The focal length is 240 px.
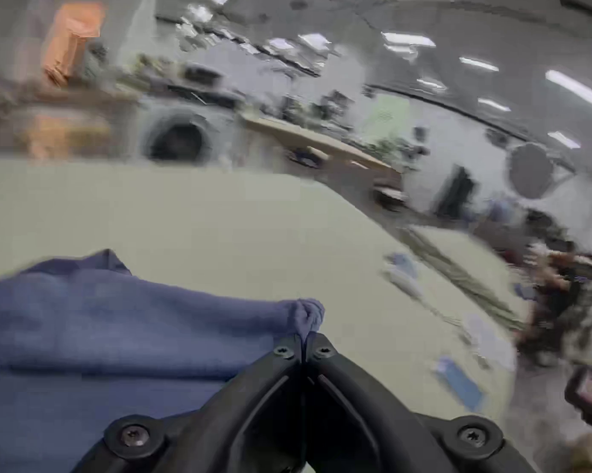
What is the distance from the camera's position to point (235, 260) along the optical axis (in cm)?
44.5

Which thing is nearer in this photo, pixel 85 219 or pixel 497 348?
pixel 85 219

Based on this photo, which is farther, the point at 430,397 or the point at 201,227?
the point at 201,227

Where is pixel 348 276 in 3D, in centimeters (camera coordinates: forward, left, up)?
(55.4, -12.2, -9.3)

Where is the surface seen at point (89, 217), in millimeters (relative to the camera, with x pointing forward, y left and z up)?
(353, 393, 32)

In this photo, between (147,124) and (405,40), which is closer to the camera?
(147,124)

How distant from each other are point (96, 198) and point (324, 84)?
6895 mm

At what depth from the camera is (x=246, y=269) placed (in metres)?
0.44

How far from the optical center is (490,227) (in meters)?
2.67

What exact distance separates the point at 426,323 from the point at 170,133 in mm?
1389

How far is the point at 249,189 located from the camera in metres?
0.77

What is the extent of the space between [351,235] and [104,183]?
28.64 inches

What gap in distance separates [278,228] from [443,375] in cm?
50.6

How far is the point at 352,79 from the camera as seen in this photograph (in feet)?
19.09

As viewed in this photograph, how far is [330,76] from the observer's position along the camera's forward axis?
18.601 ft

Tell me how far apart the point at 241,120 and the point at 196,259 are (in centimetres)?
114.4

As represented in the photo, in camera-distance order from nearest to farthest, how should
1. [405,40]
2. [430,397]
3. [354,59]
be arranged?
[430,397] → [405,40] → [354,59]

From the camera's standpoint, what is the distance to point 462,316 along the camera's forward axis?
0.58 metres

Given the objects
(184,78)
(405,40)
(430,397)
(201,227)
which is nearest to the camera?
(430,397)

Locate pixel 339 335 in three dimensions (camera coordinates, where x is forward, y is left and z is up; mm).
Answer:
(382, -72, -166)

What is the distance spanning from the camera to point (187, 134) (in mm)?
1179

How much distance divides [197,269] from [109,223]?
0.661 feet

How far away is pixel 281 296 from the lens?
1.358 feet
